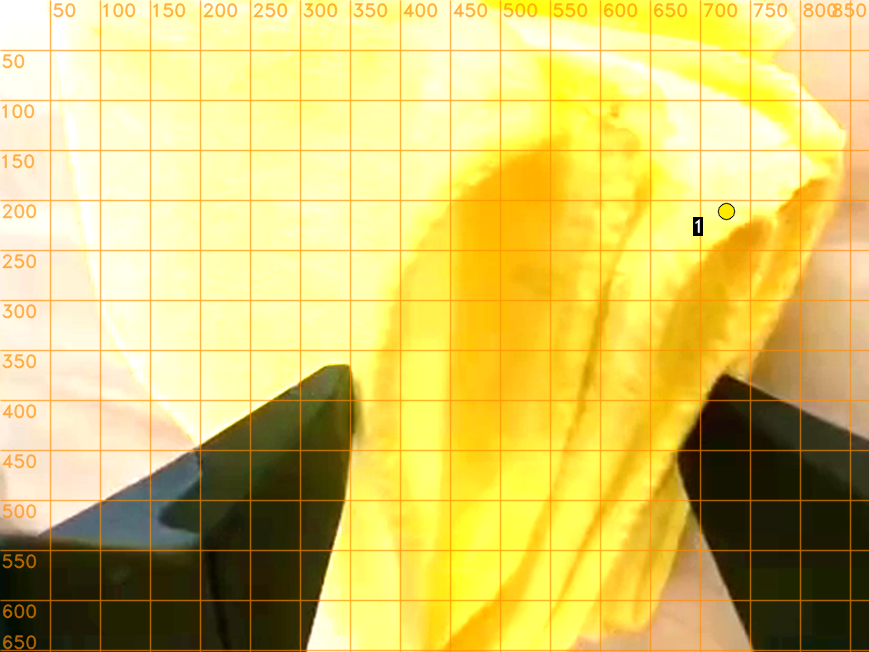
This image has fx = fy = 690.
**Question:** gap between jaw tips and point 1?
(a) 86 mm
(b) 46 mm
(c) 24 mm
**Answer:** (b)

